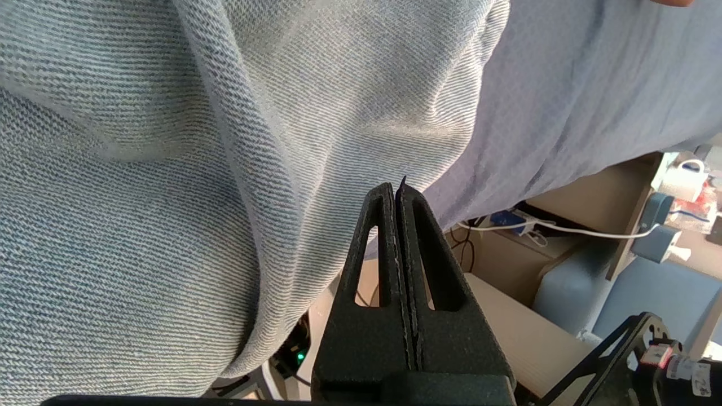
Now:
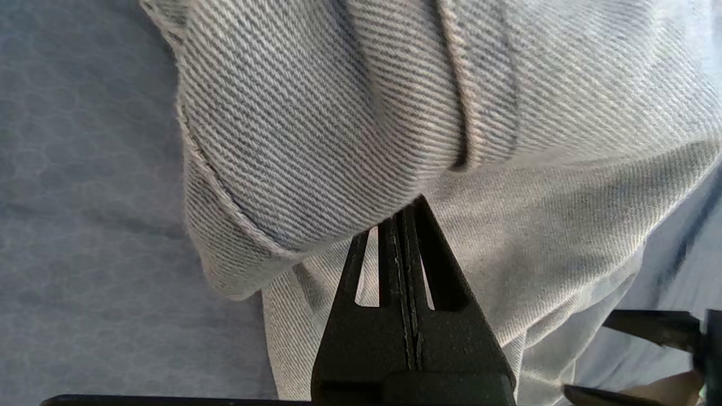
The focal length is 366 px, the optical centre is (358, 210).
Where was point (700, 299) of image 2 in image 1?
[645, 44]
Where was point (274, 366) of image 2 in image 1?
out of view
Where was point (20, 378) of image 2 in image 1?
out of view
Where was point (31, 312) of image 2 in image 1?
out of view
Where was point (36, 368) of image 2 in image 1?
out of view
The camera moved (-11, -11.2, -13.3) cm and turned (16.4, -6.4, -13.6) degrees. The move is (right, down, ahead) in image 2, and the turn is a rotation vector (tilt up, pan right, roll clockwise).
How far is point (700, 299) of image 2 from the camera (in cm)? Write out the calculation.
In image 1: (645, 44)
Lens distortion: too large to triangulate
Estimated depth ~ 49.5 cm
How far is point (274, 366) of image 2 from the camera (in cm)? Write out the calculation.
In image 1: out of view, so can't triangulate
Estimated depth ~ 15.9 cm
